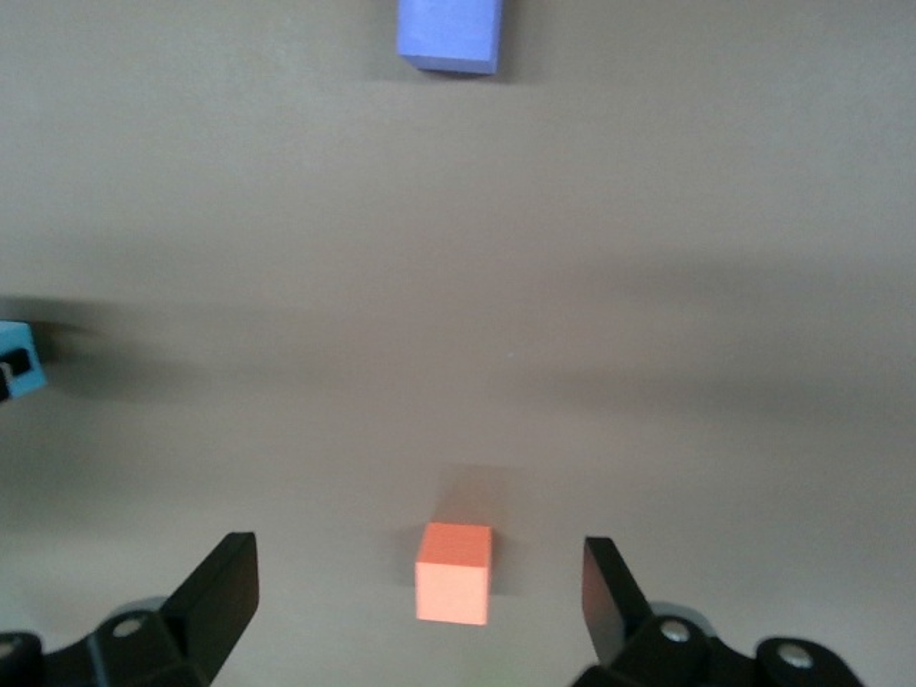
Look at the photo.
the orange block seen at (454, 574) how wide Roughly 67 millimeters.
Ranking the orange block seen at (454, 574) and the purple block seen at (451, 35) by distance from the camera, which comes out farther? The orange block.
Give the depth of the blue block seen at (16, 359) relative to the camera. Roughly 476 millimeters.
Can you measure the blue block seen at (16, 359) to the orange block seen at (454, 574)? Roughly 423 millimeters.
